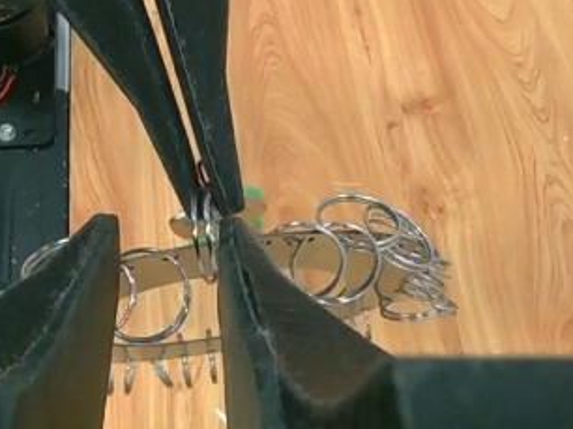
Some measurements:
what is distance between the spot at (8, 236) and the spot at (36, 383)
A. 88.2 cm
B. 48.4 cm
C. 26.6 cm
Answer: B. 48.4 cm
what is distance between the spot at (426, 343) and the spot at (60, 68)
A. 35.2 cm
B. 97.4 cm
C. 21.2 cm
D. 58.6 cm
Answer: A. 35.2 cm
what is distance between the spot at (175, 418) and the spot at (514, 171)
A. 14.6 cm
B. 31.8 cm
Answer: B. 31.8 cm
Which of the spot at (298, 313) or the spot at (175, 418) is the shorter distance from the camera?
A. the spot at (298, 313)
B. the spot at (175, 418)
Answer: A. the spot at (298, 313)
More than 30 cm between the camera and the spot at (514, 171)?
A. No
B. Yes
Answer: B. Yes
